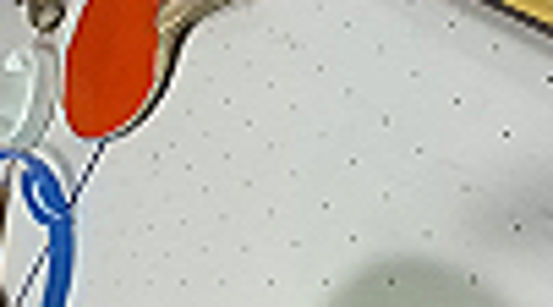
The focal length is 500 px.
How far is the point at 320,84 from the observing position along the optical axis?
254 mm

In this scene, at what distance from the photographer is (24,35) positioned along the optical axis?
1.952 ft

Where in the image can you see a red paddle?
[117,35]

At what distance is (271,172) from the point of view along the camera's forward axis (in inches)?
10.62

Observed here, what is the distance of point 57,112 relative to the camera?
484 millimetres

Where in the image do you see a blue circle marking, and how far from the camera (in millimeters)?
(2,254), 512 millimeters

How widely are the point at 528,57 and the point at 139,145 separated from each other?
0.905 feet

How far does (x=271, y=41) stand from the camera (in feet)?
0.950

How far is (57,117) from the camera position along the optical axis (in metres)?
0.483

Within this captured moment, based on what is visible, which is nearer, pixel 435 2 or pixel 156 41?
pixel 435 2

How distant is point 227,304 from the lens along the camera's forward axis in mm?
275

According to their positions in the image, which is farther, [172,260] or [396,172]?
[172,260]

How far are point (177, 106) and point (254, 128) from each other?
0.082m

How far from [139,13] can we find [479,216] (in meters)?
0.306

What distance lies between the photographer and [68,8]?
0.514 m

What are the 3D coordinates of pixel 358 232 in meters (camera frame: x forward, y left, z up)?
(0.221, -0.037, -0.036)

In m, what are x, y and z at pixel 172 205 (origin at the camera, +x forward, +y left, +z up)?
(0.330, 0.066, -0.034)

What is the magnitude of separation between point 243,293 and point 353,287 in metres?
0.073

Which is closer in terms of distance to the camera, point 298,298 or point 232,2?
point 298,298
